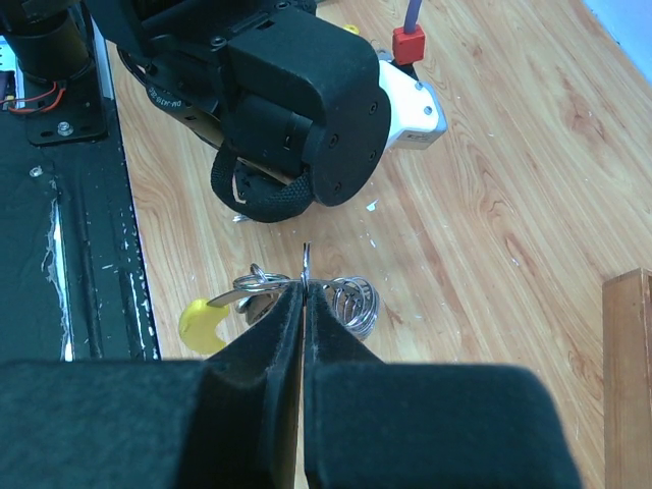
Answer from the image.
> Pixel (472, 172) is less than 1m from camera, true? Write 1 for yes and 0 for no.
1
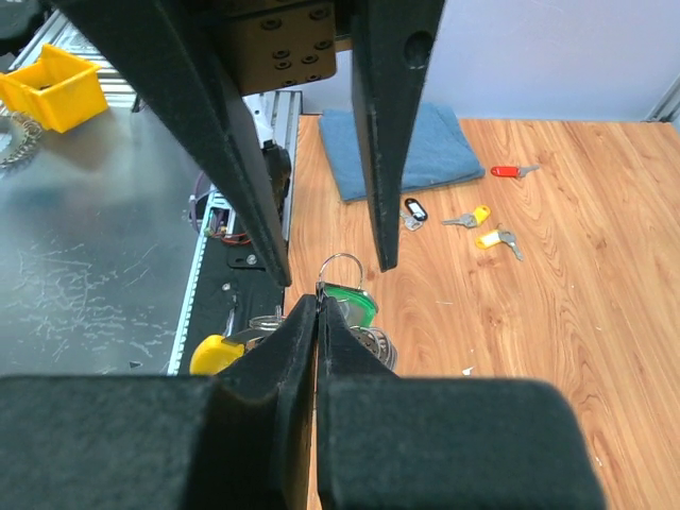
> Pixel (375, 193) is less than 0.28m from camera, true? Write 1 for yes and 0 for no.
1
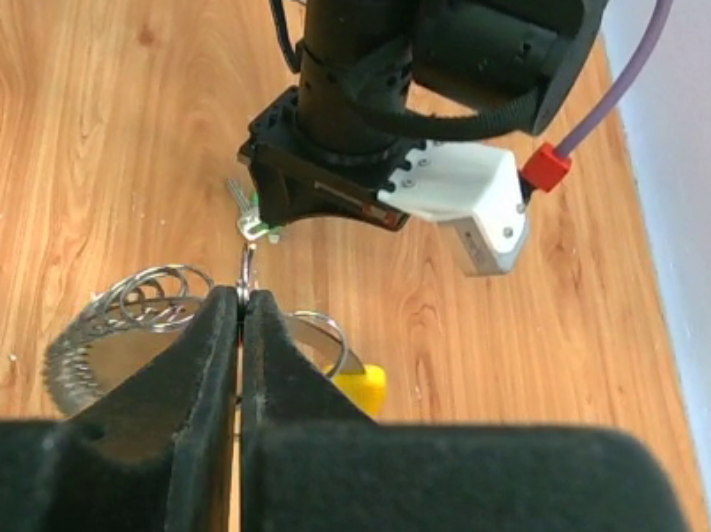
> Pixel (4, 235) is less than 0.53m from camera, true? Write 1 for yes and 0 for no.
1
